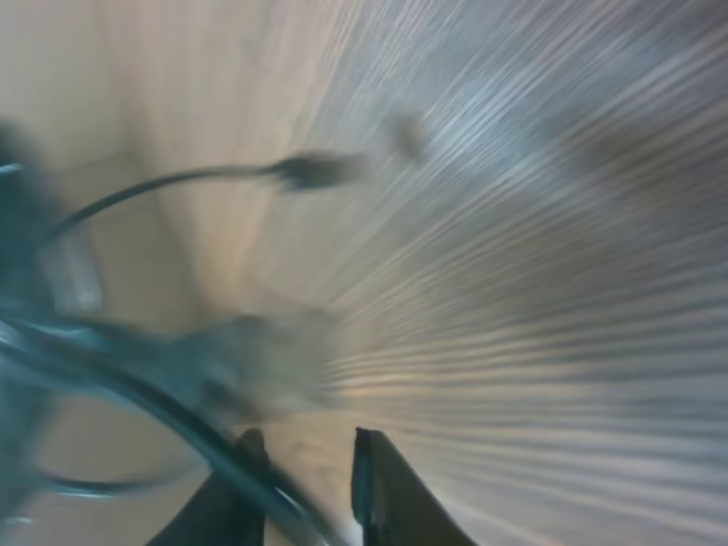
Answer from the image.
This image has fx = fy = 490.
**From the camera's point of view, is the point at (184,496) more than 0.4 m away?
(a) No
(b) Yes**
b

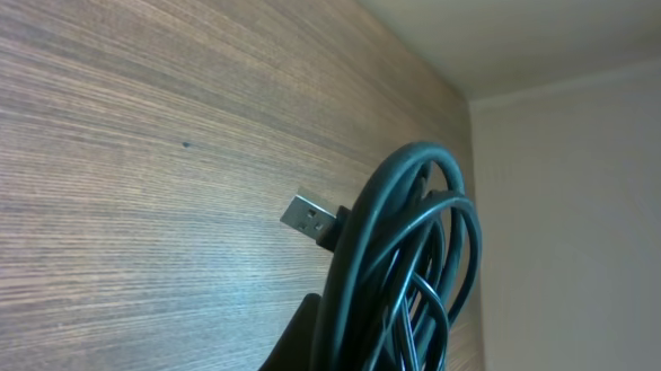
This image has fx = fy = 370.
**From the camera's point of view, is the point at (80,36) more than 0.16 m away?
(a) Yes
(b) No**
a

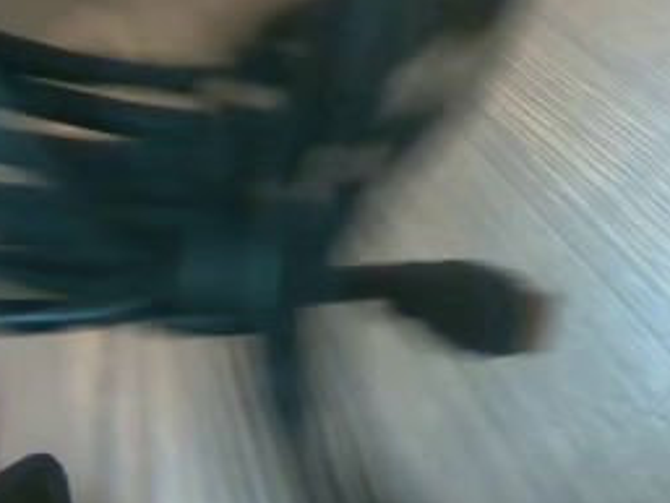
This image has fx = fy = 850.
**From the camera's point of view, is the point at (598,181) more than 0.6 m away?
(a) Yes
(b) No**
b

